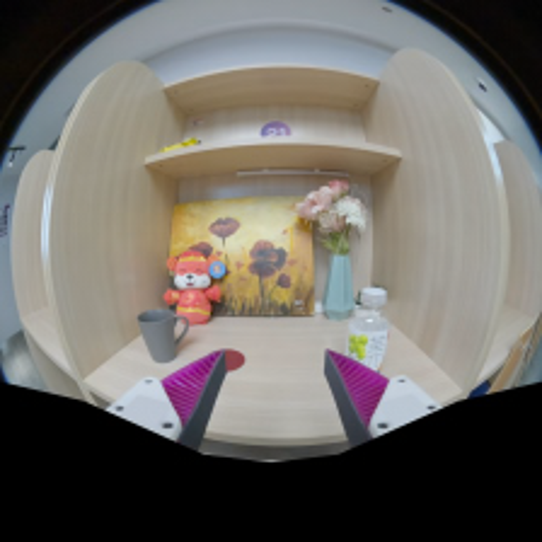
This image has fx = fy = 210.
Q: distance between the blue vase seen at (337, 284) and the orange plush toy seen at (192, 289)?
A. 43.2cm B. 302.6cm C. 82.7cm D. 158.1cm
A
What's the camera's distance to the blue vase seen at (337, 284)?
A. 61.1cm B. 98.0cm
A
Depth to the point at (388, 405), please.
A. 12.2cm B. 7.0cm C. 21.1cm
B
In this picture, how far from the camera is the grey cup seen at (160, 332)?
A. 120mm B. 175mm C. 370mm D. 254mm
C
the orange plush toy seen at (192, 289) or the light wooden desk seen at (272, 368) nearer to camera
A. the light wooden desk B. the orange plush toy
A
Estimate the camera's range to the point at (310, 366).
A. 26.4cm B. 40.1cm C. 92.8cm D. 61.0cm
B
